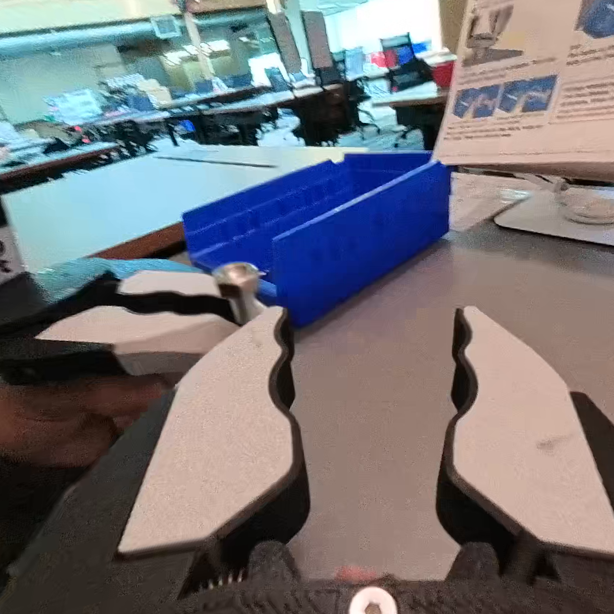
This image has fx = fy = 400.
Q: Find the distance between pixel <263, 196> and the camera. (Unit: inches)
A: 23.0 in
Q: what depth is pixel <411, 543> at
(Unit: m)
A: 0.204 m
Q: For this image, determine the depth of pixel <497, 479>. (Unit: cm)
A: 6.4 cm
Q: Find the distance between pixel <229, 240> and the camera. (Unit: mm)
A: 566 mm
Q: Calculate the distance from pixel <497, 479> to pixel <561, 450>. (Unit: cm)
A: 1.5 cm
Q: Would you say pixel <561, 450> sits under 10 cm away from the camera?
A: yes
